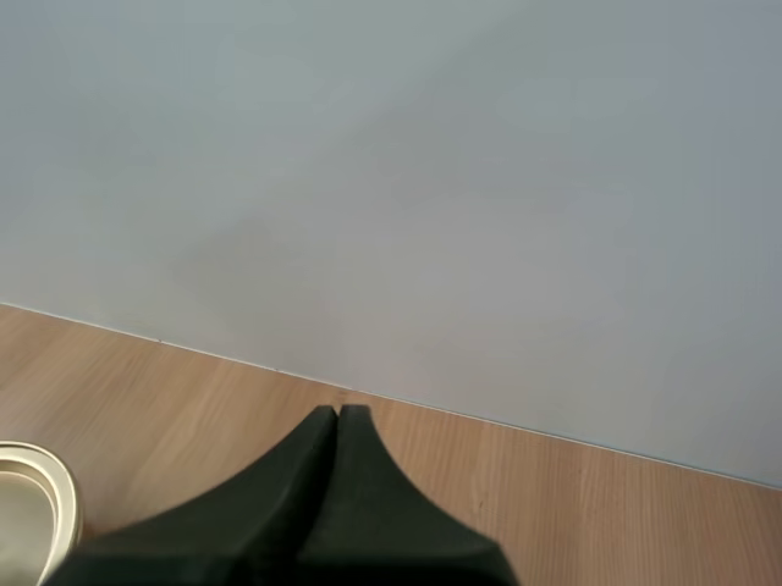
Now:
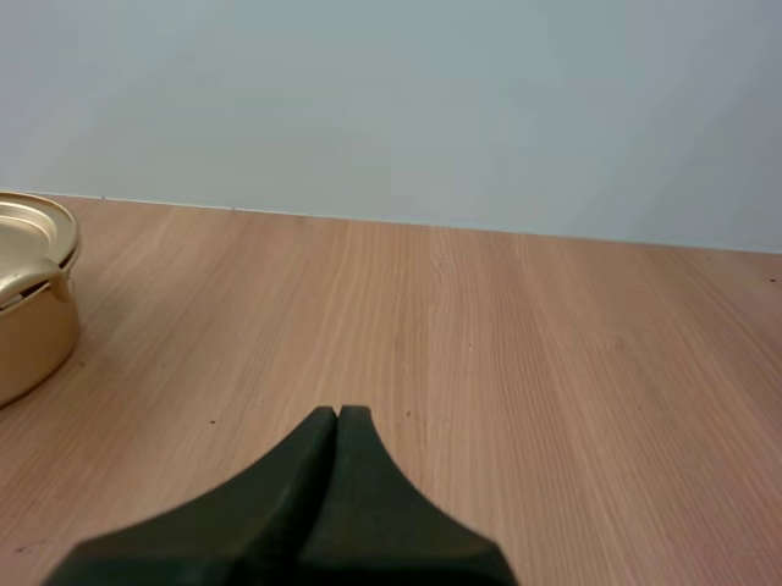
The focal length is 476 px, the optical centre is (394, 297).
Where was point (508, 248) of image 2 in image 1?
[573, 476]
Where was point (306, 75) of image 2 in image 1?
[337, 283]
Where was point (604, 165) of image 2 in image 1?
[716, 409]
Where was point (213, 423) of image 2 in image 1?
out of view
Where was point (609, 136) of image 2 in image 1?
[727, 385]
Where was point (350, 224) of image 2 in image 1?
[394, 408]
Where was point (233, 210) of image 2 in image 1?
[278, 372]
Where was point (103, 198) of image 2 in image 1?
[161, 341]
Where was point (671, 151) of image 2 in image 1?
out of view
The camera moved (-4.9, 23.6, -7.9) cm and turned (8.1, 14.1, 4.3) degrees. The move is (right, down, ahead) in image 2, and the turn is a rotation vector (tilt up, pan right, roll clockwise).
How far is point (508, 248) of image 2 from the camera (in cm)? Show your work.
Same point in image 1: (573, 476)
Lens distortion: small
Corrected for the turn = (573, 476) rotated by (-8.1, -14.1, -4.3) degrees = (470, 533)
Shift in y = 533 - 248 = 285 px
Pixels from centre = 533 - 297 = 236 px
Depth = (focal length * move down - pixels from centre * move ahead) / shift = (476 * 23.6 - 236 * (-7.9)) / 285 = (11233.6 - (-1864.4)) / 285 = 13098 / 285 = 46.0 cm
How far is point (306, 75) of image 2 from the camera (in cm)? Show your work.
Same point in image 1: (337, 283)
Lens distortion: small
Corrected for the turn = (337, 283) rotated by (-8.1, -14.1, -4.3) degrees = (213, 361)
Shift in y = 361 - 75 = 286 px
Pixels from centre = 361 - 297 = 64 px
Depth = (focal length * move down - pixels from centre * move ahead) / shift = (476 * 23.6 - 64 * (-7.9)) / 286 = (11233.6 - (-505.6)) / 286 = 11739.2 / 286 = 41.0 cm
